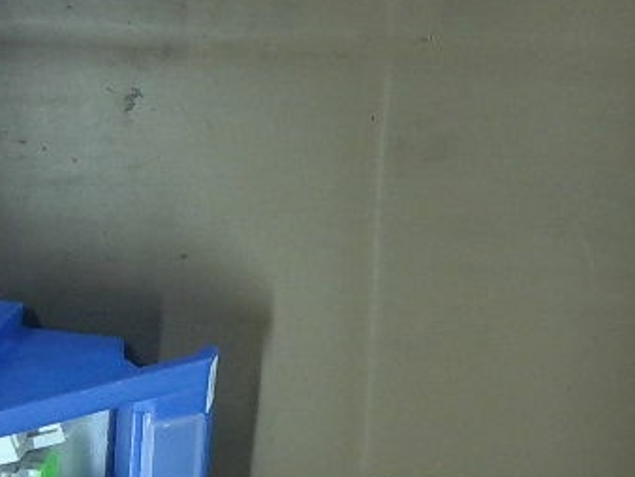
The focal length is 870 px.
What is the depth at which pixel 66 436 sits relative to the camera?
0.442m

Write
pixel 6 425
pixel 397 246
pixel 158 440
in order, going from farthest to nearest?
pixel 397 246 → pixel 158 440 → pixel 6 425

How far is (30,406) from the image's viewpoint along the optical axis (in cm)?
34.9

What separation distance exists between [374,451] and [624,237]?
17.3cm

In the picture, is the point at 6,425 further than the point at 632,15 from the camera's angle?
No

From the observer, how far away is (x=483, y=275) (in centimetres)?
44.2

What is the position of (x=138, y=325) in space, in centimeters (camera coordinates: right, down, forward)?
(-9.3, 4.5, 45.4)

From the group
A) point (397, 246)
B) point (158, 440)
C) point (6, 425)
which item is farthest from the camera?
point (397, 246)

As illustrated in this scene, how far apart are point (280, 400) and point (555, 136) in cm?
19.7

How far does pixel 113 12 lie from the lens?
0.412 metres

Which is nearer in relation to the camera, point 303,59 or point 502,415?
point 303,59

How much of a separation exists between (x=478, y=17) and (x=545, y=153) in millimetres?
74

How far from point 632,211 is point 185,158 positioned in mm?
225

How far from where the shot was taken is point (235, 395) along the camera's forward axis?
1.519 ft

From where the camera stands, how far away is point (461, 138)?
0.424 meters

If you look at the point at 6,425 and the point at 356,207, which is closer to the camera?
the point at 6,425

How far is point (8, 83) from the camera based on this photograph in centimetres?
42.3

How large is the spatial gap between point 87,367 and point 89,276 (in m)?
0.055

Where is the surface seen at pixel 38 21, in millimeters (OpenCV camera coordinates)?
(-132, -103, 415)

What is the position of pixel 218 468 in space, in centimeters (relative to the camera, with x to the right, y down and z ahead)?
(-5.3, 12.4, 47.5)

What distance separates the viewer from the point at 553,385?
0.457 m

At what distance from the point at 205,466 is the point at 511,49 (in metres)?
0.248

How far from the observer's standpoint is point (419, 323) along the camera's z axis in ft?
1.477
